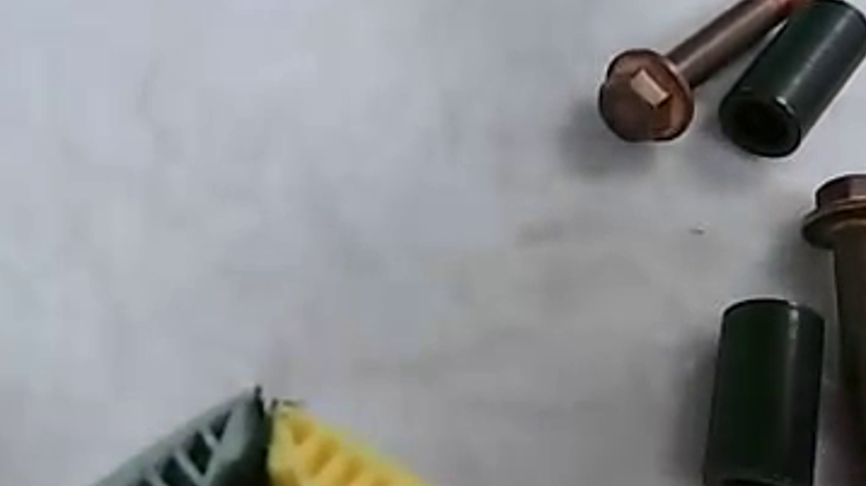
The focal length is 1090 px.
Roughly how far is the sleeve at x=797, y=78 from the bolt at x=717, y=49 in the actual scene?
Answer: 1.8 cm.
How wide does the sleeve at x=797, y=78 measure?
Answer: 1.8 cm.
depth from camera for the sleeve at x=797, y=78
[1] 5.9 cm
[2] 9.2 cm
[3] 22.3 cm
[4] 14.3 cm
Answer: 3
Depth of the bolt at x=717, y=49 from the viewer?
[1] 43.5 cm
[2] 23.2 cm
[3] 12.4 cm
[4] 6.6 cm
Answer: 2
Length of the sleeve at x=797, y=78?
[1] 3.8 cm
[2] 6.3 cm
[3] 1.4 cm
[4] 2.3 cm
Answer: 1
